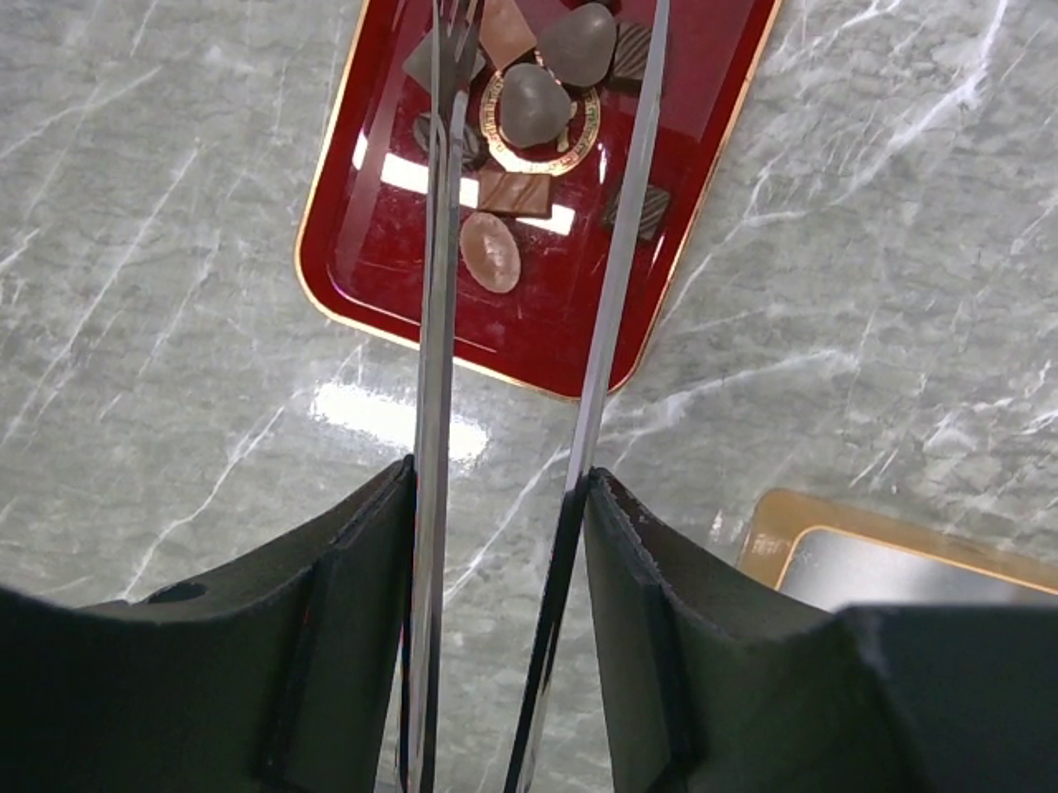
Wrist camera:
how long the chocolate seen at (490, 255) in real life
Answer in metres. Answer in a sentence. The real-world length of the chocolate seen at (490, 255) comes to approximately 0.037m.
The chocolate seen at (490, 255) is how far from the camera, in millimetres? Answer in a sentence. The chocolate seen at (490, 255) lies at roughly 293mm from the camera.
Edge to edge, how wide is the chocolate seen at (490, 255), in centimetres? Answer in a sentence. Width-wise, the chocolate seen at (490, 255) comes in at 2.4cm.
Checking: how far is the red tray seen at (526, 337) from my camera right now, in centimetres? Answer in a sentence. The z-distance from the camera to the red tray seen at (526, 337) is 31.7cm.
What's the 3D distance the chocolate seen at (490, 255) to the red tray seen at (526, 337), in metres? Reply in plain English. Straight-line distance, the chocolate seen at (490, 255) to the red tray seen at (526, 337): 0.046m.
